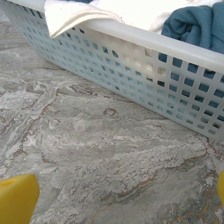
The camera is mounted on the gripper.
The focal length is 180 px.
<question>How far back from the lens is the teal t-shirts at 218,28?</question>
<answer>Somewhere near 11.9 cm.</answer>
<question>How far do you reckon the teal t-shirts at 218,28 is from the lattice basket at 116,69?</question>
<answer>They're about 8.7 cm apart.</answer>
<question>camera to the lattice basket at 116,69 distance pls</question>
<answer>Roughly 16.8 cm from the viewpoint.</answer>
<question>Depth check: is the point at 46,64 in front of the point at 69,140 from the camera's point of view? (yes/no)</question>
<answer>No</answer>
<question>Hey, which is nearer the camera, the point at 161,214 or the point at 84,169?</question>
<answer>The point at 161,214, I think.</answer>
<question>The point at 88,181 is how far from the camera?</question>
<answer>About 15.8 cm from the camera.</answer>
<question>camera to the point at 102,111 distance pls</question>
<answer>Estimated at 20.9 cm.</answer>
